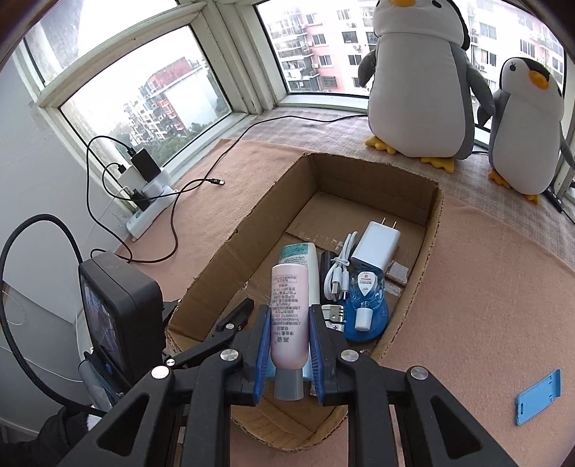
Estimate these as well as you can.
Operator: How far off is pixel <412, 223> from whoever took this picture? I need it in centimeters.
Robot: 23.4 centimeters
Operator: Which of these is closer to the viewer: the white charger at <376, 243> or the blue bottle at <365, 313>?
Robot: the blue bottle
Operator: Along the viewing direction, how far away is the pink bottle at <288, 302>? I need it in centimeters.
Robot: 10.8 centimeters
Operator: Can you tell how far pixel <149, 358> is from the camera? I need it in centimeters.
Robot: 9.3 centimeters
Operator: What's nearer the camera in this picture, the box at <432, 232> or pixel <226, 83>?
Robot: the box at <432, 232>
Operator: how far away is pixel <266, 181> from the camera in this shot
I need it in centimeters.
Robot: 36.0 centimeters
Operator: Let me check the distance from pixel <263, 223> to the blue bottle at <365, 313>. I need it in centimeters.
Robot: 14.2 centimeters
